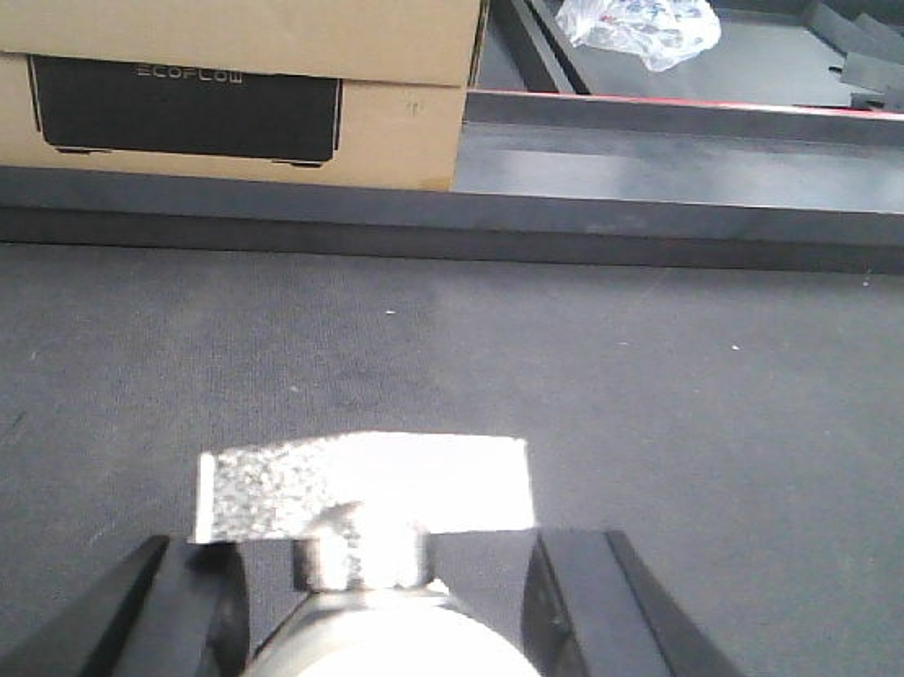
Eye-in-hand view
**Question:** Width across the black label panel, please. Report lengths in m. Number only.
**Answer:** 0.074

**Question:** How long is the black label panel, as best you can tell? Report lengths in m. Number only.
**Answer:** 0.250

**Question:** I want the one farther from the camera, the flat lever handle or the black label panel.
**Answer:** black label panel

